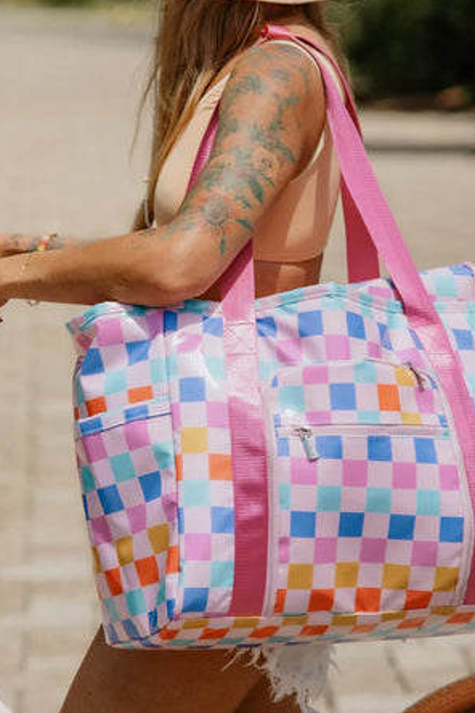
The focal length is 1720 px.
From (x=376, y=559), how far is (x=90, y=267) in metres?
0.48

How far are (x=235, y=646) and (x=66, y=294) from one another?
46cm

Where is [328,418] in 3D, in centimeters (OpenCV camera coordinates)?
(10, 7, 198)

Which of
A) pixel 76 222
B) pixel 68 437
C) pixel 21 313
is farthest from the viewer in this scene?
pixel 76 222

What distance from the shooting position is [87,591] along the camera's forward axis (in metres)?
5.05

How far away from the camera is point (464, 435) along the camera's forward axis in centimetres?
204

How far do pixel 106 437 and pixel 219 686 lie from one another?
0.39m

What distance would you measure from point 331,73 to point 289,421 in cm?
45

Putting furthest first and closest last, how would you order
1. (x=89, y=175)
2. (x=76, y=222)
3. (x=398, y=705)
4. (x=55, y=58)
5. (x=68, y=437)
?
(x=55, y=58) > (x=89, y=175) > (x=76, y=222) > (x=68, y=437) > (x=398, y=705)

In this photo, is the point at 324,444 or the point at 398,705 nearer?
the point at 324,444

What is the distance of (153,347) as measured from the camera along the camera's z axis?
1.97m

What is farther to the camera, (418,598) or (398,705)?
(398,705)

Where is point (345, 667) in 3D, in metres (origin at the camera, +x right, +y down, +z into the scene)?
(0.28, 0.81, 4.50)

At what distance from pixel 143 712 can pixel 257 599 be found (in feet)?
0.87

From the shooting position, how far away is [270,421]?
1.96 m

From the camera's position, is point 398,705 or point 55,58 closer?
point 398,705

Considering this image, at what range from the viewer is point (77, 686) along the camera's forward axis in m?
2.16

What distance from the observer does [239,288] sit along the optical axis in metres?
2.02

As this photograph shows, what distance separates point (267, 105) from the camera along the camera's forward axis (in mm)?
2019

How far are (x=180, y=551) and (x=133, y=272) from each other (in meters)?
0.32

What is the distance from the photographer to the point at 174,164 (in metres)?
2.12

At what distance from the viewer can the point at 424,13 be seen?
25.4 m

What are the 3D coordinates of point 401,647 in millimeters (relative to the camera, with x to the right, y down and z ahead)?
(444, 785, 4668)
